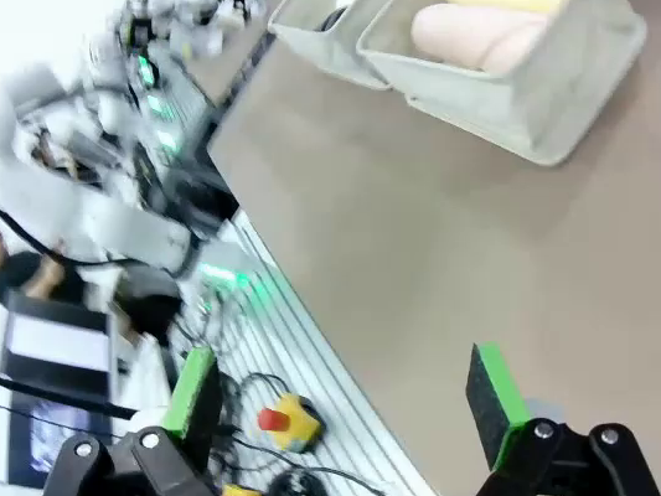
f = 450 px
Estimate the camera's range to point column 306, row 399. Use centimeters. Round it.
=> 77 cm
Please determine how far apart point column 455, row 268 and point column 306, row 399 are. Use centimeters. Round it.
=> 43 cm
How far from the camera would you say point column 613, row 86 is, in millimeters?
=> 370 mm
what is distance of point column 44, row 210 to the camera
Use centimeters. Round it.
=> 81 cm
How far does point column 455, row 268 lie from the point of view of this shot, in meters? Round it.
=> 0.46 m
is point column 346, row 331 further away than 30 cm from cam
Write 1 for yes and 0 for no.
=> 1
